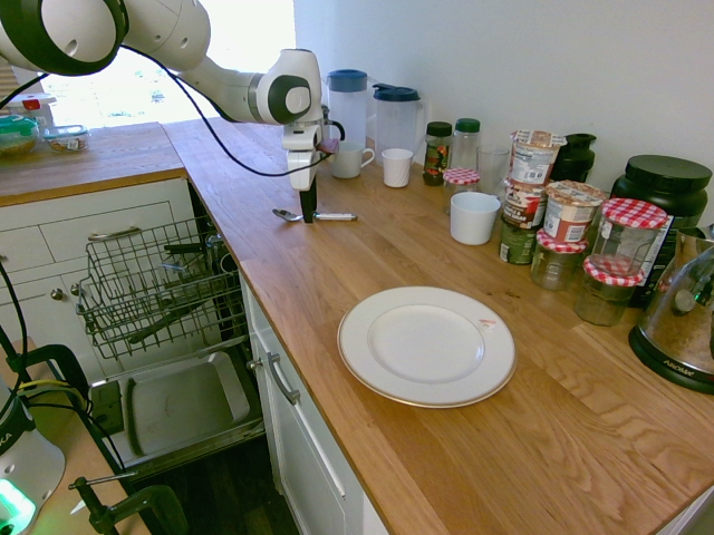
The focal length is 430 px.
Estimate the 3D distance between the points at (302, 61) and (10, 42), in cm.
48.0
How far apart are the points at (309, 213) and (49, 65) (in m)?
0.564
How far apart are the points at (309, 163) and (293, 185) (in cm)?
5.5
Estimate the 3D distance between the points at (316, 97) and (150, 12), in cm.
36.8
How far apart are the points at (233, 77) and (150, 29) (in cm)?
26.2
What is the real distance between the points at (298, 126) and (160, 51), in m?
0.326
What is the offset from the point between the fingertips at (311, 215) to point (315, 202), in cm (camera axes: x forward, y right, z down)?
2.4, 0.5, -3.5
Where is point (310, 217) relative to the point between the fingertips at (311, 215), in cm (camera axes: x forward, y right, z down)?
-4.9, 0.3, 1.1
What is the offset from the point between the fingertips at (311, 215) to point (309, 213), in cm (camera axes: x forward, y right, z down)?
-5.7, 0.1, 0.2
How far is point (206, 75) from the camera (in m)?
0.743
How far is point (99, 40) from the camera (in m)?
0.431
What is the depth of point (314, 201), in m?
1.024
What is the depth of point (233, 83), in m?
0.781
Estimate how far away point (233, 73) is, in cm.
79.2
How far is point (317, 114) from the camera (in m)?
0.861
